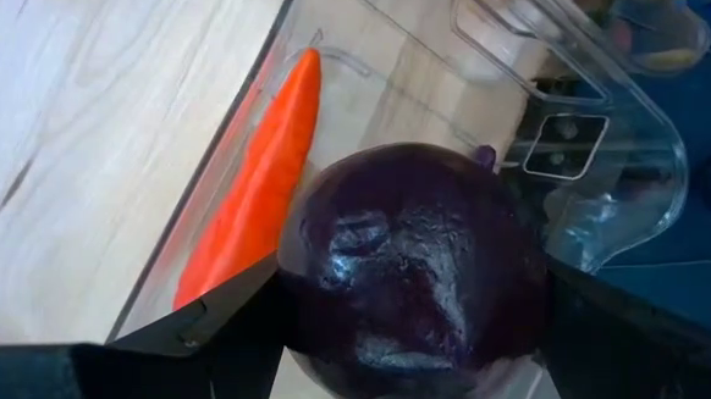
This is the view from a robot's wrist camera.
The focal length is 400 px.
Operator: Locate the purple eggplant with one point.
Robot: (418,267)
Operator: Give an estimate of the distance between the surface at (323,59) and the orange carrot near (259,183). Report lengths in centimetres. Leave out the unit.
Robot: 7.7
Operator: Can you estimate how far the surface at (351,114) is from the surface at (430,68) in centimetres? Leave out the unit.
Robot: 5.7
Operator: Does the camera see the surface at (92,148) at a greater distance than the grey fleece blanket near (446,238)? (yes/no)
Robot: Grey fleece blanket not found.
